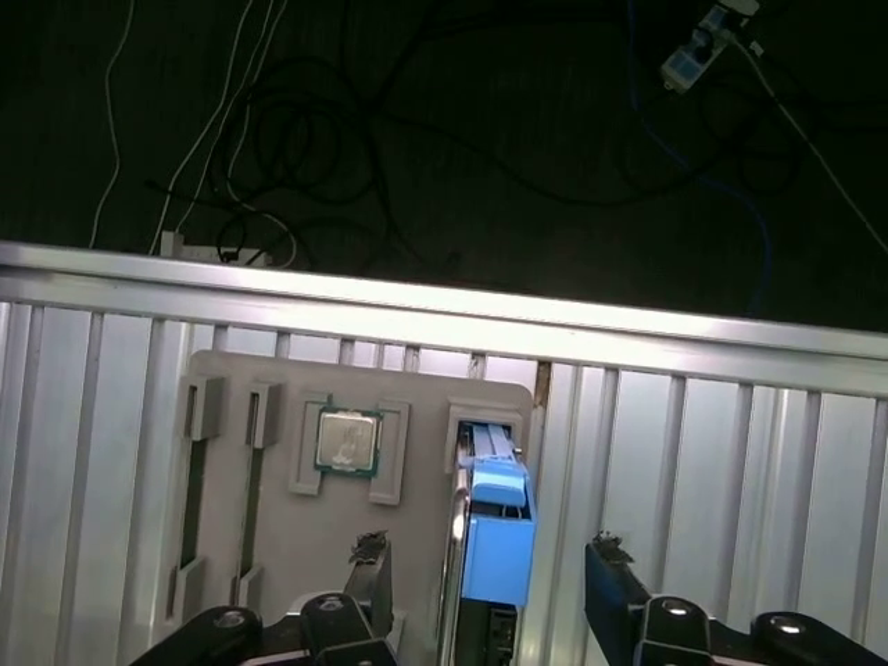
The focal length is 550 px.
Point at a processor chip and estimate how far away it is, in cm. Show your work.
Pixel: (348, 441)
Endpoints: (344, 474), (350, 410)
Span in pixels = √((350 - 344)² + (474 - 410)²) = 64 px
Actual span ≈ 3.7 cm
Distance = focal length × actual span / span in pixels = 550 × 3.7 / 64 = 31.8 cm
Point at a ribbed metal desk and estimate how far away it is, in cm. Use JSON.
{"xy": [722, 459], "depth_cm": 32.4}
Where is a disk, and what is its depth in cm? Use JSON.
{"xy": [496, 533], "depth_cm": 17.2}
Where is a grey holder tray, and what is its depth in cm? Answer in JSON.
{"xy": [418, 382], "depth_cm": 32.4}
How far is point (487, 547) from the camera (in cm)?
17.2
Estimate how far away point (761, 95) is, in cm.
111.9
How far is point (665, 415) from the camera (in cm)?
32.6
